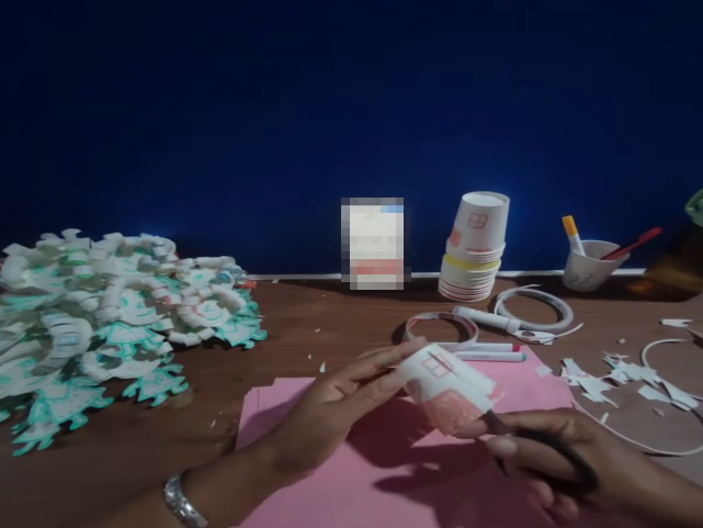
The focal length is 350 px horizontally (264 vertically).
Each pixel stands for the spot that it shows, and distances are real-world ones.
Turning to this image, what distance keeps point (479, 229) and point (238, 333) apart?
0.318 metres

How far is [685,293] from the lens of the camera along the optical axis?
425 millimetres

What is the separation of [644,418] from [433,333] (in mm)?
224

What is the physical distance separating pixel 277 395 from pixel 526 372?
0.840 ft

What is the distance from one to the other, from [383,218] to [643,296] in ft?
1.249

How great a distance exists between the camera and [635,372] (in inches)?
12.71

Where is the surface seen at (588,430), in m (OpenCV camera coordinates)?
(0.159, 0.148, 0.205)

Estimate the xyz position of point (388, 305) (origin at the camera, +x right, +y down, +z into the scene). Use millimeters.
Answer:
(49, 74, 458)

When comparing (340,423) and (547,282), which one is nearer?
(340,423)

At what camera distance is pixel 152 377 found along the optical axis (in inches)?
14.67

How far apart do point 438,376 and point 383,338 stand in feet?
0.523

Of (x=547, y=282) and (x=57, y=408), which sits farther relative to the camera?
(x=547, y=282)

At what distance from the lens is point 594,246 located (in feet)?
1.530

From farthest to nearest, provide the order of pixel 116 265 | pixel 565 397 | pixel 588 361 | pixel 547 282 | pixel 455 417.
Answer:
pixel 547 282
pixel 116 265
pixel 588 361
pixel 565 397
pixel 455 417

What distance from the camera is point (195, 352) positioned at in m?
0.412

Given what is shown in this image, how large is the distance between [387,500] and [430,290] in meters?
0.317

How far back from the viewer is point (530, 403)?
0.300 m

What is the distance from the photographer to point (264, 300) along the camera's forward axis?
488mm

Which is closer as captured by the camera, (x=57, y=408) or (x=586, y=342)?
(x=57, y=408)

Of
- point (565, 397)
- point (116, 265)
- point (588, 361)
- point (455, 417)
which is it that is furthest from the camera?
point (116, 265)

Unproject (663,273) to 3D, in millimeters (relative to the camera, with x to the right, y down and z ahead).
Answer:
(424, 15, 432)

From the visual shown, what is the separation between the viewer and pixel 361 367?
26.3 cm

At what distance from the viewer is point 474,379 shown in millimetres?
246
